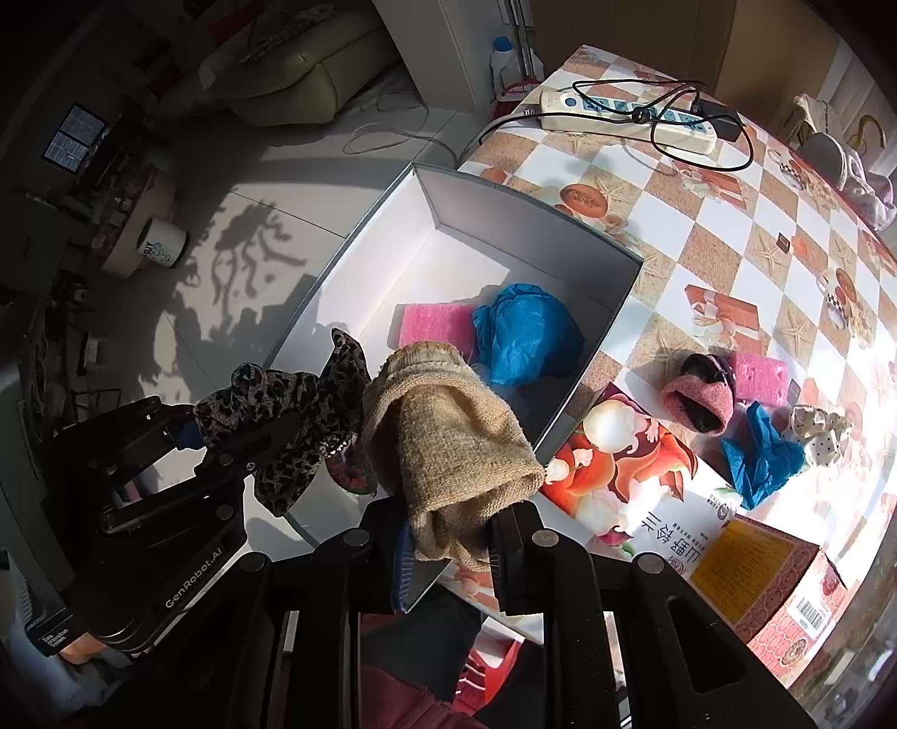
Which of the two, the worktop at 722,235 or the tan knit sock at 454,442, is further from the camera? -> The worktop
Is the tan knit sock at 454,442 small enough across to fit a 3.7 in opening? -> Yes
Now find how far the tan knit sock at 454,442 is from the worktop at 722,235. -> 38.0 cm
